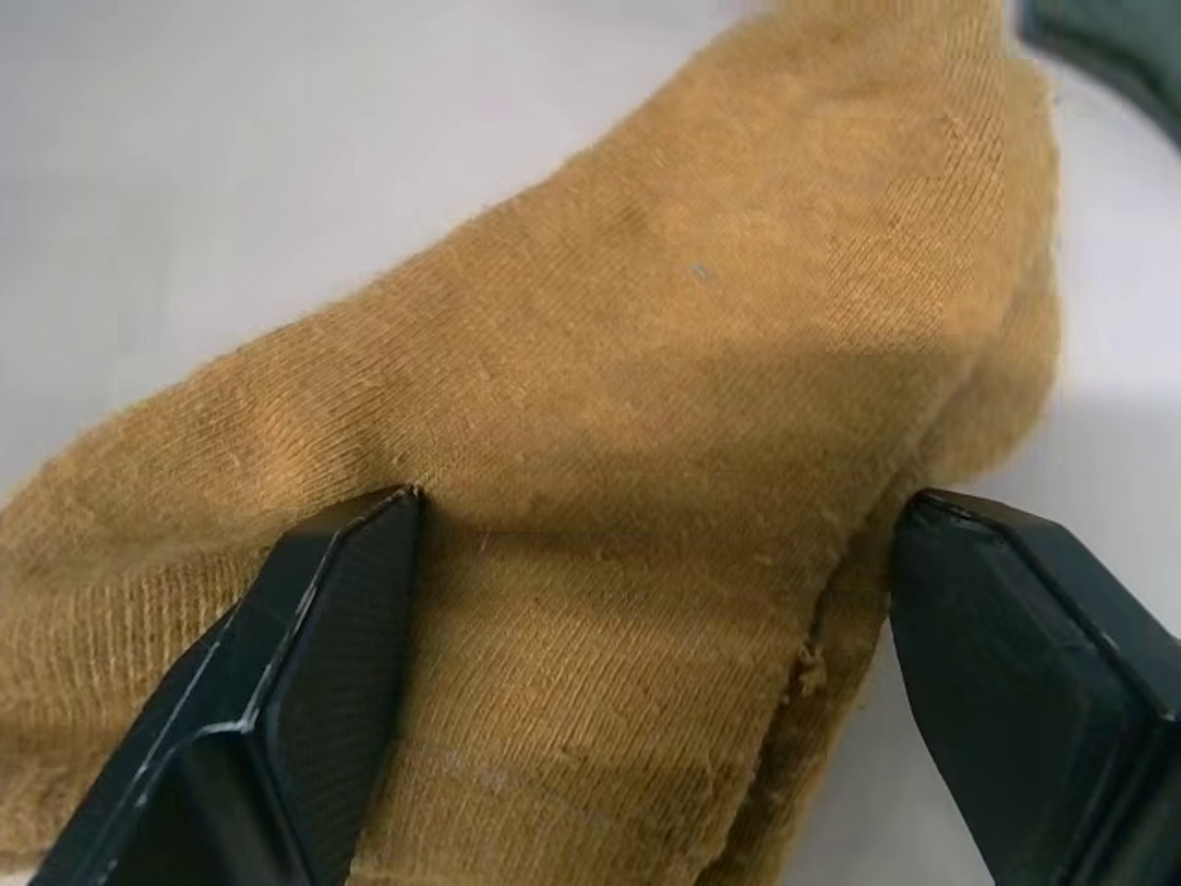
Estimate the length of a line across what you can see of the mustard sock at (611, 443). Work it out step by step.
Physical size ≈ 13.0 cm
Opposite edges: (72, 443), (1017, 443)
Apparent size = 1017 - 72 = 945 px
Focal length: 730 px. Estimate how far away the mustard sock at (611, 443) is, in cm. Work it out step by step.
Depth = focal length × physical size / apparent size = 730 × 13.0 / 945 = 10.0 cm
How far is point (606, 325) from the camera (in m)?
0.100
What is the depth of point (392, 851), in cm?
8.0
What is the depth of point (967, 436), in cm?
10.0
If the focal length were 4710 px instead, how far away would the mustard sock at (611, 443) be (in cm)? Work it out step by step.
Depth = focal length × physical size / apparent size = 4710 × 13.0 / 945 = 64.8 cm
